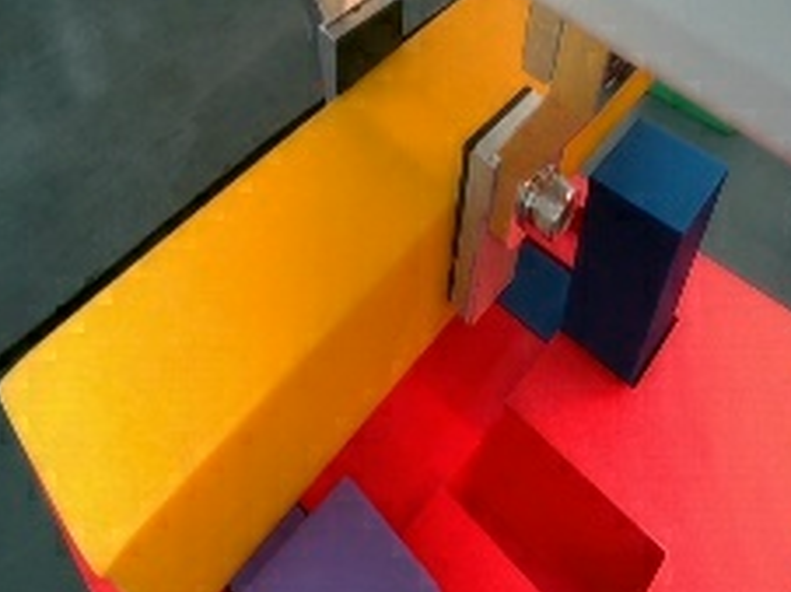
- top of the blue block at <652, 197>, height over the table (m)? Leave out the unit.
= 0.110
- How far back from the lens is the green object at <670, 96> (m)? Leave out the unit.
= 0.363
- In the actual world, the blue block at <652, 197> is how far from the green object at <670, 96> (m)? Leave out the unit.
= 0.249
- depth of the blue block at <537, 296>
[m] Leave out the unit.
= 0.232
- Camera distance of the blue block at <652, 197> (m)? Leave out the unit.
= 0.161
